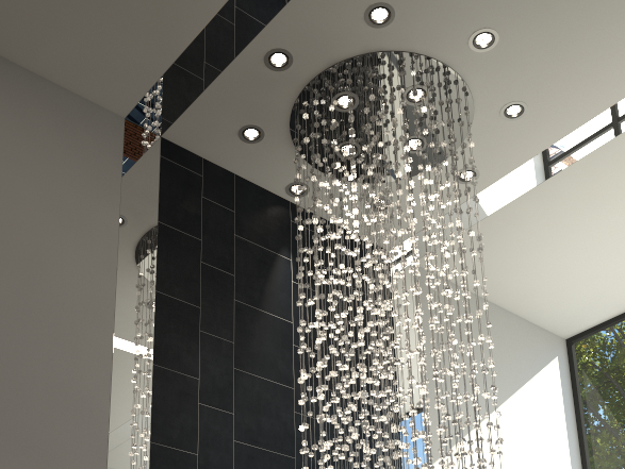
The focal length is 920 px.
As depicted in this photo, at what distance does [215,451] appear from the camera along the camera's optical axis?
6.05m

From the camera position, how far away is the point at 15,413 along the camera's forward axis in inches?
206

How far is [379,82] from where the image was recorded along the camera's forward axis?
677 centimetres

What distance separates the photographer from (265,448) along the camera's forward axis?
20.9ft

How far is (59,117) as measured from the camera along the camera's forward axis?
6.56 metres

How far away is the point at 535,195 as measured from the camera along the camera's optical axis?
7.83 m

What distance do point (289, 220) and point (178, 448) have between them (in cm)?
241

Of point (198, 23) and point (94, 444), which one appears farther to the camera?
point (198, 23)

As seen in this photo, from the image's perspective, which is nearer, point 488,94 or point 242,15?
point 242,15

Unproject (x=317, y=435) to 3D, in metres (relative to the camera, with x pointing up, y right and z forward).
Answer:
(-1.46, 0.05, 6.76)

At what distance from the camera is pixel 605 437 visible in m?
8.94

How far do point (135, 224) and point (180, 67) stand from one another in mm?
1050

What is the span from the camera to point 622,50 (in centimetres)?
664

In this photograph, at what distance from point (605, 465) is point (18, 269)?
19.4ft

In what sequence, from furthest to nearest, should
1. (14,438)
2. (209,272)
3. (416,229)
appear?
(416,229) > (209,272) > (14,438)

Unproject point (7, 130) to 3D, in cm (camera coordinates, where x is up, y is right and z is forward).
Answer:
(63, -194, 622)

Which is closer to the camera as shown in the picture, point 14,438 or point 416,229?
point 14,438

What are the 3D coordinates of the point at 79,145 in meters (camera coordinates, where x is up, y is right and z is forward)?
(0.57, -1.57, 6.56)

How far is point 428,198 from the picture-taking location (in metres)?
6.64

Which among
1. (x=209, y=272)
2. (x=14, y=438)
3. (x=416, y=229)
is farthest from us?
(x=416, y=229)

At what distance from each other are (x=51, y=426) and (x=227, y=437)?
1306 millimetres

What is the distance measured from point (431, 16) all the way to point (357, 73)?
0.62 m

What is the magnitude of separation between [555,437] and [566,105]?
11.1 ft
